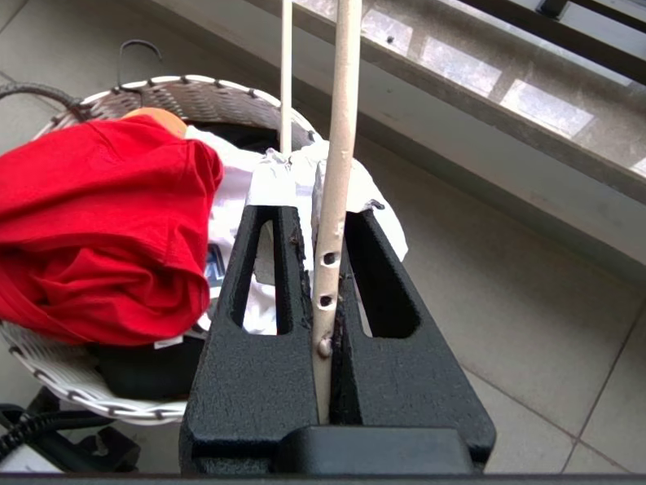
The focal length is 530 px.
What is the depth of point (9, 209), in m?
0.41
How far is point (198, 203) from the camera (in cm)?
44.3
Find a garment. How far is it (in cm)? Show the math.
Location: (62, 243)
Edge pixels: (40, 331), (62, 130)
Span in the image = √((62 - 40)² + (331 - 130)²) = 202 px
Physical span ≈ 16.8 cm
Depth = focal length × physical span / span in the image = 530 × 16.8 / 202 = 44.1 cm
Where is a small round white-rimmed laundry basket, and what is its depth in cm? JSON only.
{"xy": [203, 99], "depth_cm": 57.7}
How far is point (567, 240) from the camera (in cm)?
75.2
